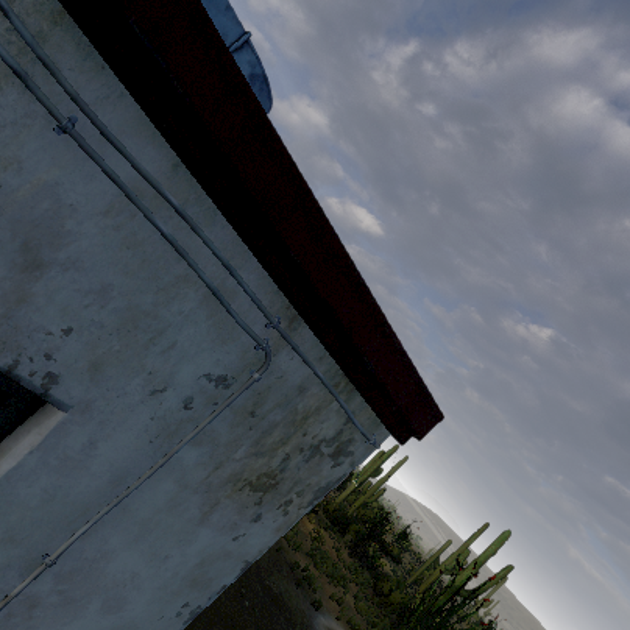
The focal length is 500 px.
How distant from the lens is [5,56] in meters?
1.02

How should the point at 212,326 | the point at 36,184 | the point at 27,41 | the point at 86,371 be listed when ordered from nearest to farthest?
the point at 27,41
the point at 36,184
the point at 86,371
the point at 212,326

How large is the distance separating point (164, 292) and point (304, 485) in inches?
52.1

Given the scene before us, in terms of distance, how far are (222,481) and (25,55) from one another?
1.69 m

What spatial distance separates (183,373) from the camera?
1.74 metres

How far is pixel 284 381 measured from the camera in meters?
2.03

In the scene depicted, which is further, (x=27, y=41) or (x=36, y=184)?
(x=36, y=184)

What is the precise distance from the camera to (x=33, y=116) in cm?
112

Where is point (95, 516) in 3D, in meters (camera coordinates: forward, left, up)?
(1.83, 0.82, -0.74)

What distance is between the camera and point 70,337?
1.45 metres

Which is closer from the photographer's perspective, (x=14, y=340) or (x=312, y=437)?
(x=14, y=340)

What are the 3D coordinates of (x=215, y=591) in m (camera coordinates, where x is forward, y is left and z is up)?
(2.48, 0.50, -1.32)

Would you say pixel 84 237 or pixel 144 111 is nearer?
pixel 144 111

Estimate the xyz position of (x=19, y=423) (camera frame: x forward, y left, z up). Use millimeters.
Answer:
(1620, 999, -360)

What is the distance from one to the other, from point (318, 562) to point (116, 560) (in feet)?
69.3

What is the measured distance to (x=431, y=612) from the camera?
27.5m

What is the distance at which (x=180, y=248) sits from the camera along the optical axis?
148 centimetres

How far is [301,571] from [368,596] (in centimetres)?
849

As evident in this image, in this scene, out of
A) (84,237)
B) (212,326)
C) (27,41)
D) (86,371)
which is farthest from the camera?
(212,326)

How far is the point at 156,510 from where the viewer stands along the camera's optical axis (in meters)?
2.00

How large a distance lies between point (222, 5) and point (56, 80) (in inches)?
61.9

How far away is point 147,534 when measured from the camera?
2035 millimetres

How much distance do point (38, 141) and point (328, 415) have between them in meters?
1.61
